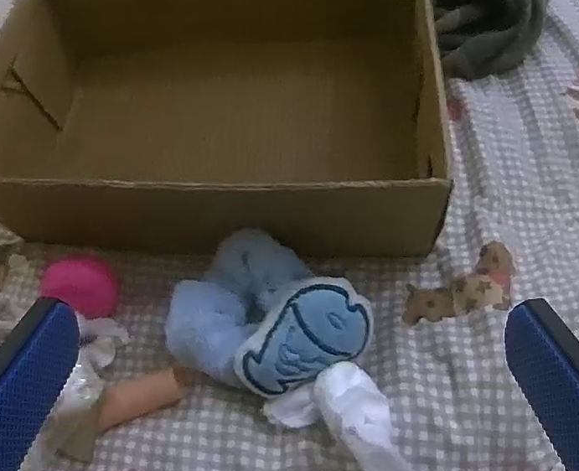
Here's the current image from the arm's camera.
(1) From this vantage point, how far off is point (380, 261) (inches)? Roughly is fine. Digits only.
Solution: 12
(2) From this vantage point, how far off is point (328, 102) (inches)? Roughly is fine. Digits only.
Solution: 14
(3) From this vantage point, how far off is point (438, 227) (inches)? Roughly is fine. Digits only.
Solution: 10
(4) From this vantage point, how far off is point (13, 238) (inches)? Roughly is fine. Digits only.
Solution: 14
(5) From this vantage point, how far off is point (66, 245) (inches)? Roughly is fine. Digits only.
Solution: 13
